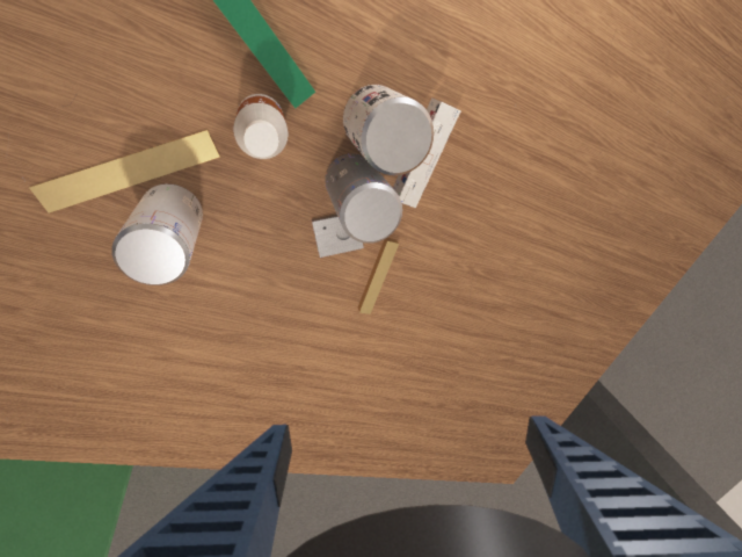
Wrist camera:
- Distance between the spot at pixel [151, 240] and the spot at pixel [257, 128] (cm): 14.2 cm
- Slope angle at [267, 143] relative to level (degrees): 0 deg
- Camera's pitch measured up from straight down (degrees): 33 deg
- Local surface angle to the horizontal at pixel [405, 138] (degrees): 0 deg
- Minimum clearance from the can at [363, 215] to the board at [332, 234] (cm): 1.0 cm
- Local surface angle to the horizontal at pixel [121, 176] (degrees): 0 deg
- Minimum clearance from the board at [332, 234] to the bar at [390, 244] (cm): 2.7 cm
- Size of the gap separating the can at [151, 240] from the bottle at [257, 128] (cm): 9.2 cm
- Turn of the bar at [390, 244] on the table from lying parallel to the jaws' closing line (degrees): 68 deg
